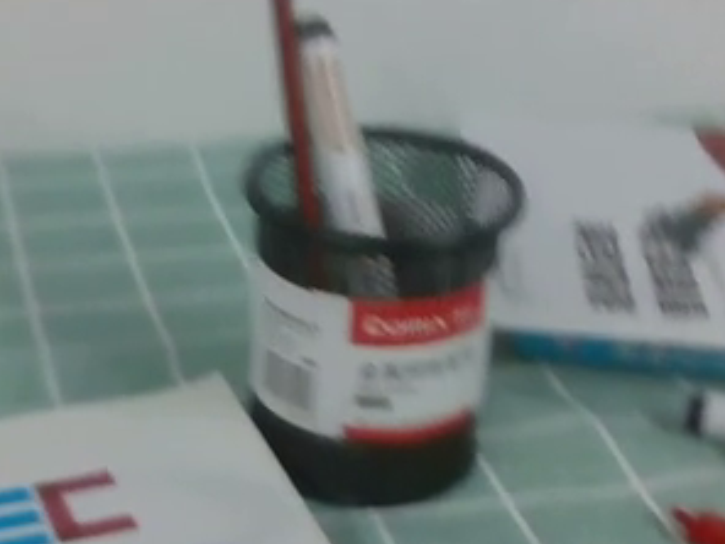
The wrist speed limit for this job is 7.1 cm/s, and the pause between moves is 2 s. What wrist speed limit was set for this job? 7.1 cm/s
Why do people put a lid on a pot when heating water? The lid keeps heat in, so the water boils sooner.
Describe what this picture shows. A slightly blurry view of a black mesh pen cup with a red and white label, standing on a green surface with white lines among some printed books or booklets.
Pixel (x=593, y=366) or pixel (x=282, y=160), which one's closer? pixel (x=282, y=160)
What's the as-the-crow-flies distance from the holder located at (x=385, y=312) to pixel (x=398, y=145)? 3.1 inches
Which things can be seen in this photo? A black mesh cup with a marker and a thin red stick in it, books or booklets, parts of other pen-like items, and a green surface with white grid lines.
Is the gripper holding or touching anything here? No gripper is visible in the photo, and nothing is seen being held.
